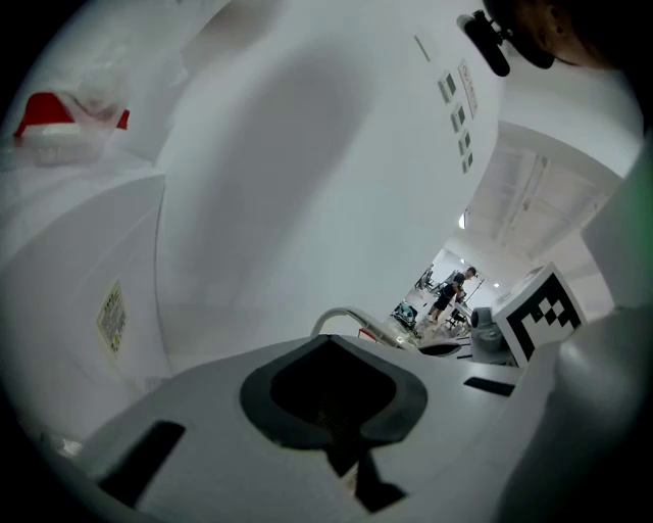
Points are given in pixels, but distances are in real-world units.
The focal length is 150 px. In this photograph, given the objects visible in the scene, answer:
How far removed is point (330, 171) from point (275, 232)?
0.167 m

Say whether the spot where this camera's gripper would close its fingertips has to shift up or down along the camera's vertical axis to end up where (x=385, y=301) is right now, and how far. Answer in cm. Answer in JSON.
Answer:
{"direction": "down", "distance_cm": 18.8}

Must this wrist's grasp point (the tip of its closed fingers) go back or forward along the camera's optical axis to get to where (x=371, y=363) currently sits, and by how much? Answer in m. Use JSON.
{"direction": "back", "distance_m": 0.042}

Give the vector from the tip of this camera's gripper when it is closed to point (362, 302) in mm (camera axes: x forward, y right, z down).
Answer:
(602, 169, 146)

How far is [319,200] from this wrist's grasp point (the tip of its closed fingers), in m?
0.273

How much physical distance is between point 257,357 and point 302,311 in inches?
18.08

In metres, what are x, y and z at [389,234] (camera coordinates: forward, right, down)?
(0.505, 0.219, -0.092)

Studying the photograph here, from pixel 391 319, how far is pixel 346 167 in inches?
100.44

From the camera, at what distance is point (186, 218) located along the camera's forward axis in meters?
0.202

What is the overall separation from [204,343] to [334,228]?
1.718ft

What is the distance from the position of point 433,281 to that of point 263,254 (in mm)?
5718

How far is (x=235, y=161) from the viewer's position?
0.651 ft

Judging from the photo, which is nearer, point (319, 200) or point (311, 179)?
point (311, 179)

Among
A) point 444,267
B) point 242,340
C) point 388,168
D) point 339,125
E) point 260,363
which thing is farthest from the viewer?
point 444,267

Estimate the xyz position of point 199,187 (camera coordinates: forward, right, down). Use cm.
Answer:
(19.0, -20.0, -11.7)

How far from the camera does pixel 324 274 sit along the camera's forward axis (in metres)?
0.459

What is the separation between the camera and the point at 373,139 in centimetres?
28.2

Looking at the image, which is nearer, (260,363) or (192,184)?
(260,363)

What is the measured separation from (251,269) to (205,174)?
0.689 ft

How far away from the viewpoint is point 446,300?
3012 millimetres

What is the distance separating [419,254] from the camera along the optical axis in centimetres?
75.0

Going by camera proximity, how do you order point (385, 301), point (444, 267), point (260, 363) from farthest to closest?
point (444, 267)
point (385, 301)
point (260, 363)

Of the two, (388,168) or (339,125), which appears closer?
(339,125)

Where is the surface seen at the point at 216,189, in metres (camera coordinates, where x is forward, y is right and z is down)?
(0.207, -0.177, -0.117)

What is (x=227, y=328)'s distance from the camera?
389 mm

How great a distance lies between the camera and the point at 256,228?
28.1cm

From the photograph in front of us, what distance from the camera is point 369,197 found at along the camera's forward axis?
1.221 ft
